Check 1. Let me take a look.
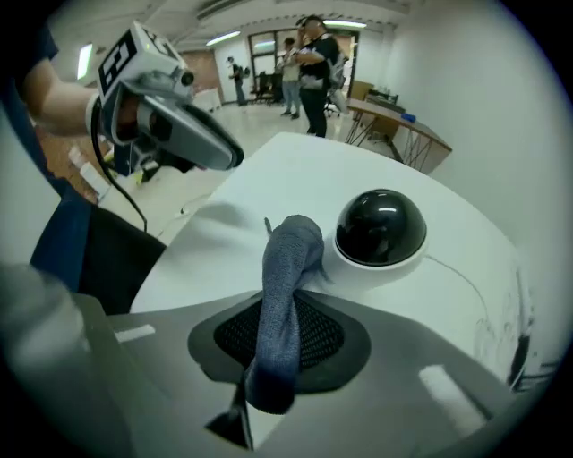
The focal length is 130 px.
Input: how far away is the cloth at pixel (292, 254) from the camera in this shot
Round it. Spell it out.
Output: Four inches.
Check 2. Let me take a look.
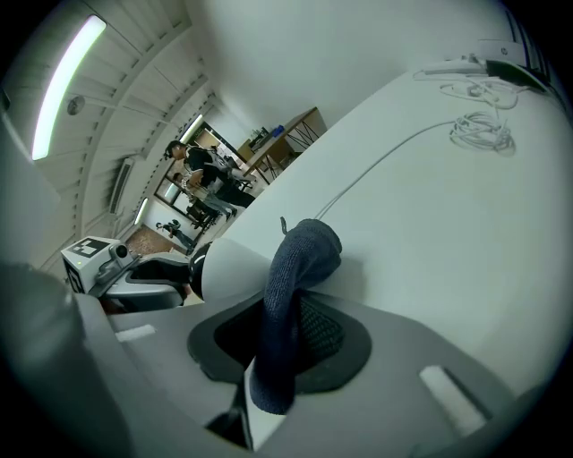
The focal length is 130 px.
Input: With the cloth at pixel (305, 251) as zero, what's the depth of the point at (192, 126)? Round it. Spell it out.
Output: One hundred fourteen inches.
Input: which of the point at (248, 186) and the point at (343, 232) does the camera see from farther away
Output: The point at (248, 186).
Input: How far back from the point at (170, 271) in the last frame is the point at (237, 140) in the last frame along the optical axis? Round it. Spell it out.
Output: One hundred thirty-five inches.
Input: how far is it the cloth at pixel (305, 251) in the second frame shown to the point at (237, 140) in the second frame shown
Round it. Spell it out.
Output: One hundred eighty inches.
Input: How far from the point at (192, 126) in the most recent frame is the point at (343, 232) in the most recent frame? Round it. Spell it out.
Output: One hundred ninety-five inches.
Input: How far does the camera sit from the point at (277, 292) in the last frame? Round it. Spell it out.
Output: Three inches.
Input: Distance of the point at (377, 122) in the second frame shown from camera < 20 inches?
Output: Yes.
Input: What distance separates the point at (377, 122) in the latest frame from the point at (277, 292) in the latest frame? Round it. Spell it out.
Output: Fourteen inches.
